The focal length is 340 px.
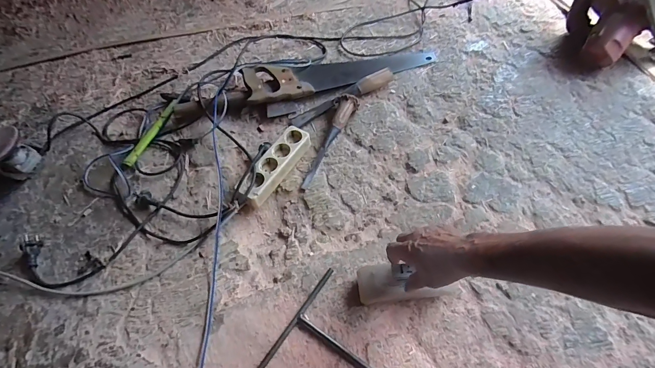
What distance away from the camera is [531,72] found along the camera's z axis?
86.1cm

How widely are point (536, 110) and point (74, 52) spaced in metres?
1.321

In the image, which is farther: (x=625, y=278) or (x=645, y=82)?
(x=645, y=82)

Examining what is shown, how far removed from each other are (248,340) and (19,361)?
37.1 cm

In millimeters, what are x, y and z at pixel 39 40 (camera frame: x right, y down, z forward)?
(-938, -468, 1103)

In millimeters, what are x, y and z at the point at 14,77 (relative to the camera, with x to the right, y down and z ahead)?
(-928, -314, 1002)

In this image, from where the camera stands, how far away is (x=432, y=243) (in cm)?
45.5

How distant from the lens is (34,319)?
0.584 meters

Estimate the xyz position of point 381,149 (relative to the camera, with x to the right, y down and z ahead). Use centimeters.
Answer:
(12.2, -7.8, 76.2)

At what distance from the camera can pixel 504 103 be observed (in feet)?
2.613

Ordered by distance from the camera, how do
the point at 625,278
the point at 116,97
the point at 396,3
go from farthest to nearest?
1. the point at 396,3
2. the point at 116,97
3. the point at 625,278

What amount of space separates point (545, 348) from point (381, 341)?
0.810 ft

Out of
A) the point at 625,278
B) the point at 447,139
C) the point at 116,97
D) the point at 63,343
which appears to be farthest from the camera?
the point at 116,97

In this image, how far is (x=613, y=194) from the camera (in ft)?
2.117

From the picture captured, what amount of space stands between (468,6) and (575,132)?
1.766 ft

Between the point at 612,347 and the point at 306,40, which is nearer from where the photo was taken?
the point at 612,347

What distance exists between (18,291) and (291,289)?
50.3cm

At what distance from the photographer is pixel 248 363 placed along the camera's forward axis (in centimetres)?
52.9

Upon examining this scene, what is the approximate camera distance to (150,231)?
2.219 ft

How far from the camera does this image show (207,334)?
55.5cm

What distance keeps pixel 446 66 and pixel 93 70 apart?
100.4cm

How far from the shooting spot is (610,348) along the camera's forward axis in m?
0.507

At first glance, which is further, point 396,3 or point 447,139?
point 396,3
